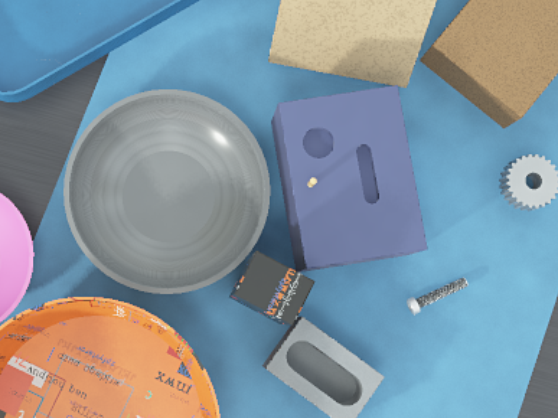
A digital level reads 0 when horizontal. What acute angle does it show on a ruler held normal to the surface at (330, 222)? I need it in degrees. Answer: 90
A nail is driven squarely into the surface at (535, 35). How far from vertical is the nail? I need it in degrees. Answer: 0
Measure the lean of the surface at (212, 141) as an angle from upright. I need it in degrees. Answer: 60
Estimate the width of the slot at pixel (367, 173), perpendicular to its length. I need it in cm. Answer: 1.0
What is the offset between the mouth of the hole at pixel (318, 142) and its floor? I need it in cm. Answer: 0.7
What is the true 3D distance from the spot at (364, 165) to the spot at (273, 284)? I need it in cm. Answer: 11.5
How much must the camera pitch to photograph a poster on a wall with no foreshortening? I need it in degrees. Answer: 82
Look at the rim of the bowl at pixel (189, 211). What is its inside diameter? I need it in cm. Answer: 13.7
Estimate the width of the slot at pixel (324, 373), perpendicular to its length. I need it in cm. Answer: 2.2
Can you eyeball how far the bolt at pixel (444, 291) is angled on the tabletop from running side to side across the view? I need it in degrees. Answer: 25
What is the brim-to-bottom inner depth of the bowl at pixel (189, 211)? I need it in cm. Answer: 3.6
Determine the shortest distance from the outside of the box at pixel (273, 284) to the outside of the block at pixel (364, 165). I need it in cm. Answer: 0.8
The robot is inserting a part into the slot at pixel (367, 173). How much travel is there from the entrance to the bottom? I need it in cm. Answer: 0.7
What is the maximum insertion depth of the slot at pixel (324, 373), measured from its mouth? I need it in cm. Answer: 2.9
